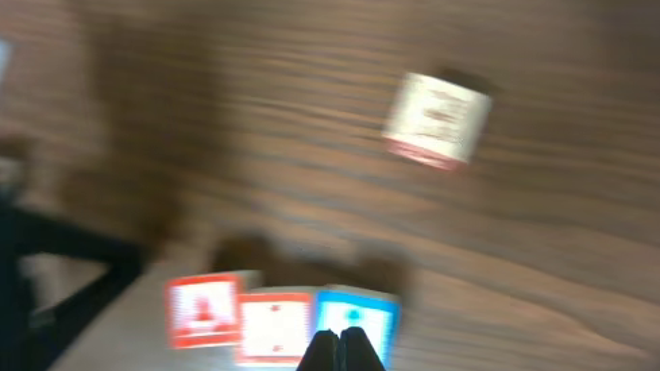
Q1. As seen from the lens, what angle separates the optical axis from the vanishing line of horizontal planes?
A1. 78 degrees

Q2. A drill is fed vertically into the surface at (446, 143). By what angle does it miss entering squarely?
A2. 4 degrees

